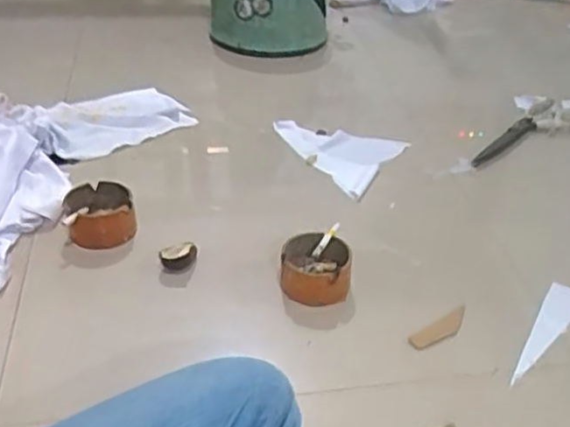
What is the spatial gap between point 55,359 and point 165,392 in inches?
10.09

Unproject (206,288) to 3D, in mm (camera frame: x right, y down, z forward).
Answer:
(-96, 92, 814)

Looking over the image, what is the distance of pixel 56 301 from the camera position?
2.556 feet

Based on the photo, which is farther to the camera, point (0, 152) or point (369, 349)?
point (0, 152)

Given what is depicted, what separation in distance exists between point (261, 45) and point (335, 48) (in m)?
0.218

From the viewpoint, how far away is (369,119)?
143.4 centimetres

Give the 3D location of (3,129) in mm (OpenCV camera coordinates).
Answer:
(-387, -114, 954)

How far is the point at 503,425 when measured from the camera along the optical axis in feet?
2.074

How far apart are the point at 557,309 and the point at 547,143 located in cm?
47.7

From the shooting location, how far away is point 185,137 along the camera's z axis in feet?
6.523

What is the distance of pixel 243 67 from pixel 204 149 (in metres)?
0.563

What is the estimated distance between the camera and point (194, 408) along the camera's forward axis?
48.2 centimetres

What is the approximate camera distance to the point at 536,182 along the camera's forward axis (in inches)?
42.06

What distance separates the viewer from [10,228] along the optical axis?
0.858 meters

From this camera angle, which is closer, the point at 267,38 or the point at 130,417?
the point at 130,417

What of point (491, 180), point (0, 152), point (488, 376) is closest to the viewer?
point (488, 376)

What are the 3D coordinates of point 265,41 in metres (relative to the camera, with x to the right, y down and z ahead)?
(-0.038, -0.353, 1.421)

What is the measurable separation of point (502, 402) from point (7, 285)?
565 mm

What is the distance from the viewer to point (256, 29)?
1.413m

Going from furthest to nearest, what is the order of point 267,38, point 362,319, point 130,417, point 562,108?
point 267,38, point 562,108, point 362,319, point 130,417

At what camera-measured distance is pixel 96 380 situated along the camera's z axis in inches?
26.95

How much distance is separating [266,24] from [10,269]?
806 millimetres

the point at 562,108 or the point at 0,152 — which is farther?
the point at 562,108
